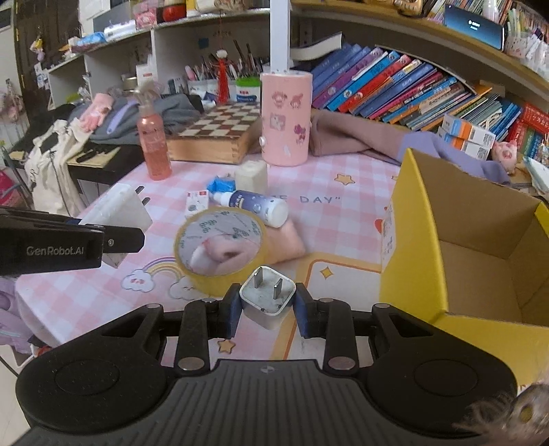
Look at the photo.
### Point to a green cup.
I can't find the green cup in this picture.

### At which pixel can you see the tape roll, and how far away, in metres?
(219,247), 0.277 m

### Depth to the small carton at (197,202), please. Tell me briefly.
It's about 0.343 m away.

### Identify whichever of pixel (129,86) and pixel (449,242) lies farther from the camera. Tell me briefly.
It would be pixel (129,86).

